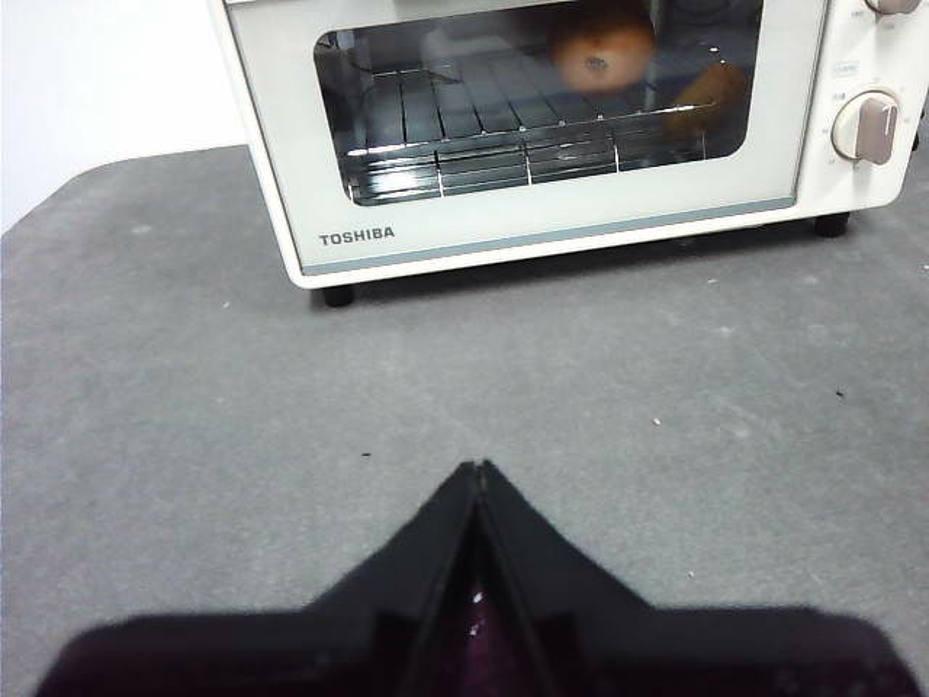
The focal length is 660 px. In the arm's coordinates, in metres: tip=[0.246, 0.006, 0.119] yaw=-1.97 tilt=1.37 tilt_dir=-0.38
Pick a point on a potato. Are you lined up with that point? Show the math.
Potato: pixel (710, 93)
Where the gripper would land if lowered straight down: below the image
Error right in the image ≈ 0.126 m
Error up in the image ≈ 0.281 m
Image right, in the arm's axes = (cos(yaw), sin(yaw)) = (cos(-1.97), sin(-1.97)) = (-0.389, -0.921)
Image up, in the arm's axes = (-sin(yaw), cos(yaw)) = (0.921, -0.389)
Move = error right · image right + error up · image up = 0.126 · (-0.389, -0.921) + 0.281 · (0.921, -0.389) = (0.210, -0.225) m
Target = tip + move = (0.246, 0.006) + (0.210, -0.225) = (0.456, -0.219) m
Distance to move = √(0.210² + (-0.225)²) = 0.308 m
Lined up (within 0.02 m)? 0.308 ≥ 0.02, so no
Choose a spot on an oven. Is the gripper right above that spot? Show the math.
Oven: pixel (553, 234)
Where the gripper would land if lowered straight down: below the image
Error right in the image ≈ 0.041 m
Error up in the image ≈ 0.277 m
Image right, in the arm's axes = (cos(yaw), sin(yaw)) = (cos(-1.97), sin(-1.97)) = (-0.389, -0.921)
Image up, in the arm's axes = (-sin(yaw), cos(yaw)) = (0.921, -0.389)
Move = error right · image right + error up · image up = 0.041 · (-0.389, -0.921) + 0.277 · (0.921, -0.389) = (0.239, -0.146) m
Target = tip + move = (0.246, 0.006) + (0.239, -0.146) = (0.485, -0.140) m
Distance to move = √(0.239² + (-0.146)²) = 0.280 m
Lined up (within 0.02 m)? 0.280 ≥ 0.02, so no
